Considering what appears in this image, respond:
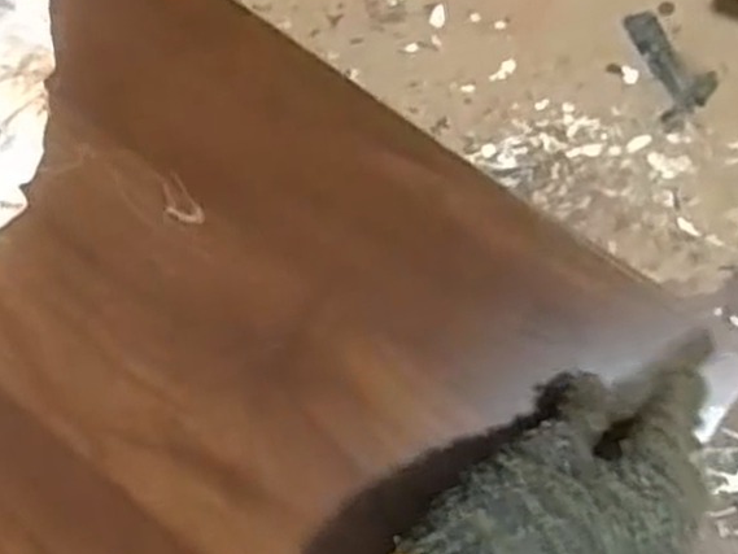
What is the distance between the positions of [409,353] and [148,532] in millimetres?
140

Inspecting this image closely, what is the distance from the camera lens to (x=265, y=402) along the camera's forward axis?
464 mm

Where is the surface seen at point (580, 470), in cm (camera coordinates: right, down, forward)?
(7.7, 7.1, 39.4)

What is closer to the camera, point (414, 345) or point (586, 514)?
point (586, 514)

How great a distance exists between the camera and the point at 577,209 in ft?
1.792

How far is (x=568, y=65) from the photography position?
562 mm

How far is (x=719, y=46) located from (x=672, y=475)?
0.904 feet

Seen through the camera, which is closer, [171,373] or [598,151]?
[171,373]

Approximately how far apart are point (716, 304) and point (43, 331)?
1.093 feet

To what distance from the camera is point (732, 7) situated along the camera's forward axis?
1.876ft

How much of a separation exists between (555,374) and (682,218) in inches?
5.28

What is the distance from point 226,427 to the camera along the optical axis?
46.0cm

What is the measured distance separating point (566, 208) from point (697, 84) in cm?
10.1

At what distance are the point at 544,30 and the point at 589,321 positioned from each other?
0.581ft

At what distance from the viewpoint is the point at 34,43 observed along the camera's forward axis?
18.91 inches

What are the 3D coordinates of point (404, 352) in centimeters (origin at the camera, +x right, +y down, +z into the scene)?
(1.5, 3.4, 47.3)

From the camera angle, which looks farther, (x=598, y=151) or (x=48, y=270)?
(x=598, y=151)

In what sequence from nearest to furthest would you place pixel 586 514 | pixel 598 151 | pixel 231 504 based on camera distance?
pixel 586 514, pixel 231 504, pixel 598 151

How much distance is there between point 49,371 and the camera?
0.459 meters

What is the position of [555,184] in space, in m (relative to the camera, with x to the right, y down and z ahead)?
(0.097, -0.049, 0.548)

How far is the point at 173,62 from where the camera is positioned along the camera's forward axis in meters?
0.494

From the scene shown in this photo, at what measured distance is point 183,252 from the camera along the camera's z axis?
1.556 feet

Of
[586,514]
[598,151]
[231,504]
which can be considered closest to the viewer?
[586,514]
